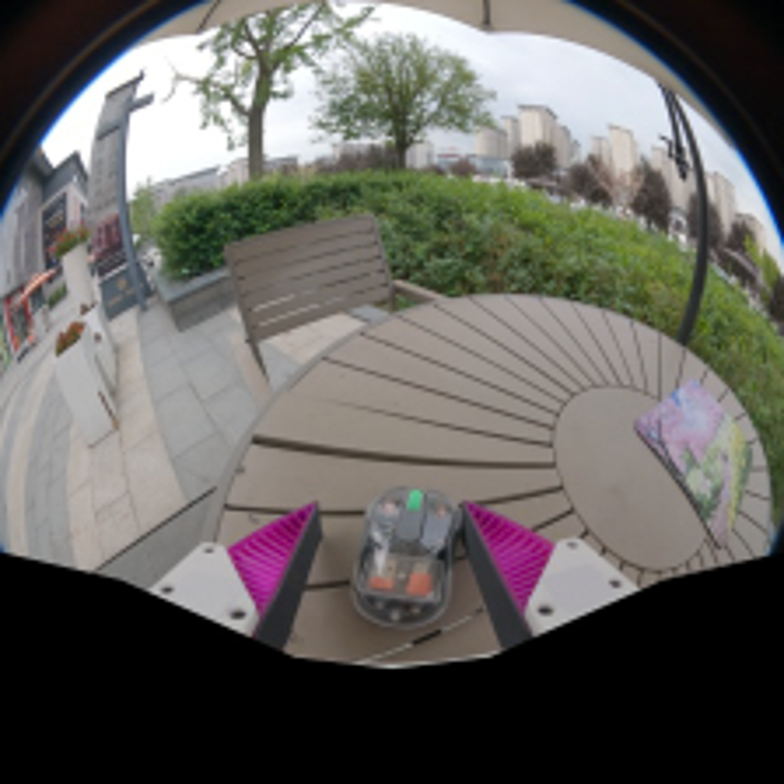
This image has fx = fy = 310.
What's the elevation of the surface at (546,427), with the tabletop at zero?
approximately 0.0 cm
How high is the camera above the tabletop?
approximately 20.4 cm
